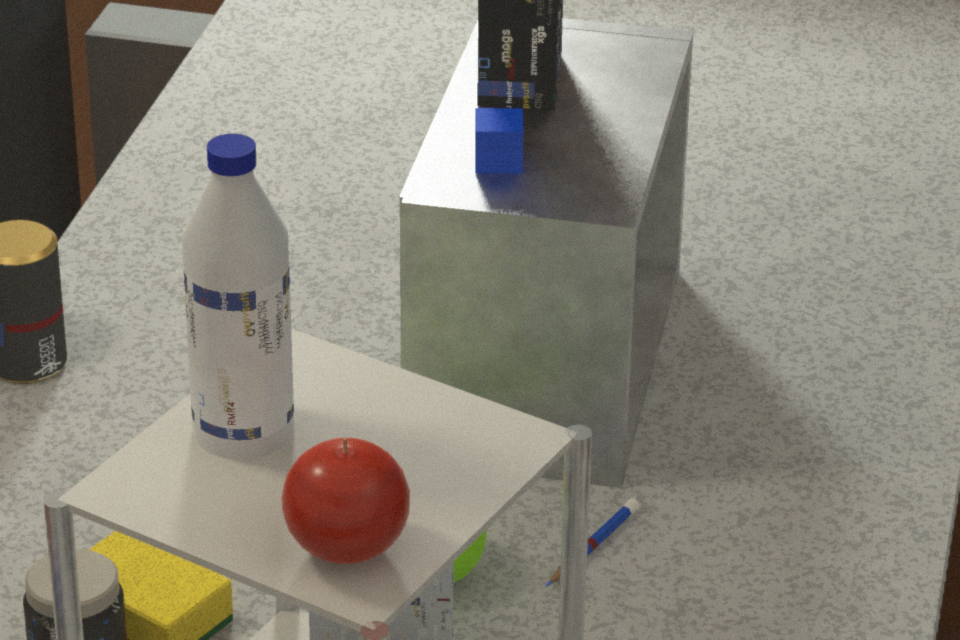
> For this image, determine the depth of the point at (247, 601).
In camera coordinates, the point at (247, 601) has a depth of 6.8 ft.
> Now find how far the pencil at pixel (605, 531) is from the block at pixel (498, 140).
Straight-line distance, the block at pixel (498, 140) to the pencil at pixel (605, 531): 1.0 ft.
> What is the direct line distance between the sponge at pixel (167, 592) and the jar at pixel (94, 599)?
The distance from the sponge at pixel (167, 592) to the jar at pixel (94, 599) is 0.3 ft.
